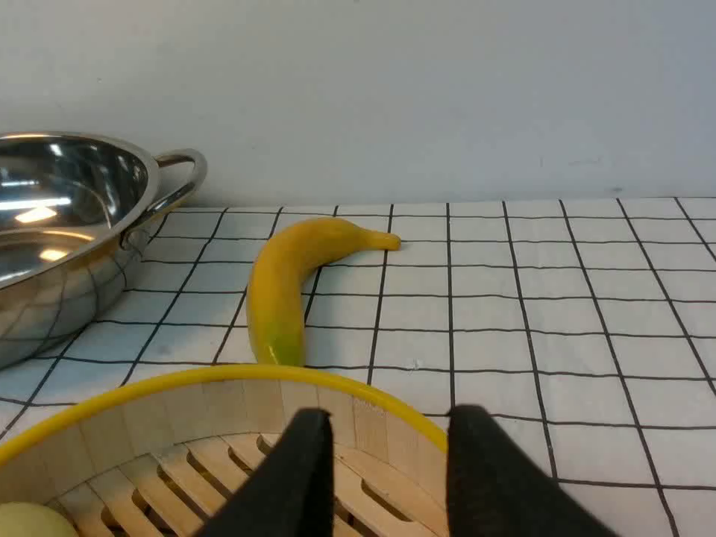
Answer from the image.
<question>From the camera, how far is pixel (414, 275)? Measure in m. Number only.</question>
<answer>0.494</answer>
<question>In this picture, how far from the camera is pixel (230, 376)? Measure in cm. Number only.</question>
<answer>31.8</answer>
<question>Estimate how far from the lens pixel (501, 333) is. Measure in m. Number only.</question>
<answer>0.429</answer>
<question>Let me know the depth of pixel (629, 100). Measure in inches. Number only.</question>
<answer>21.7</answer>
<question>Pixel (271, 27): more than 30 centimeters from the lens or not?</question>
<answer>Yes</answer>
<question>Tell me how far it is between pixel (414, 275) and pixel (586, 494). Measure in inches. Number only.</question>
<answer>8.4</answer>
